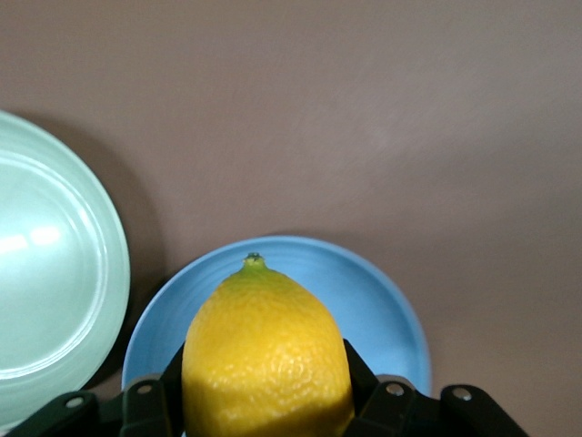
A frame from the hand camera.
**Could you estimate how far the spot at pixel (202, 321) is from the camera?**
0.128m

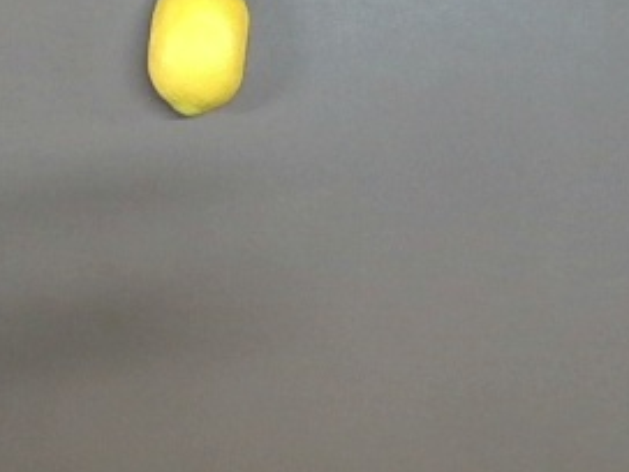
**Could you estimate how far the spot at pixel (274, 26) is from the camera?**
0.564m

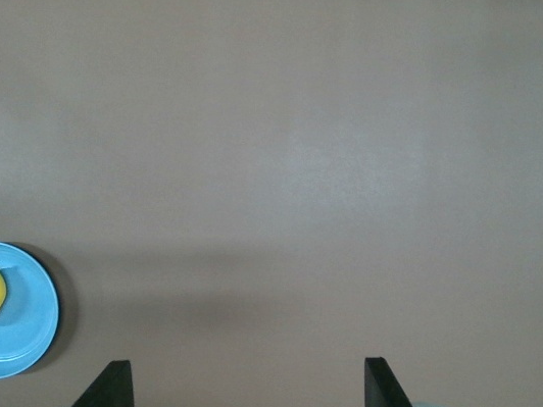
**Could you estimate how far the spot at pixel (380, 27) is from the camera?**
0.577m

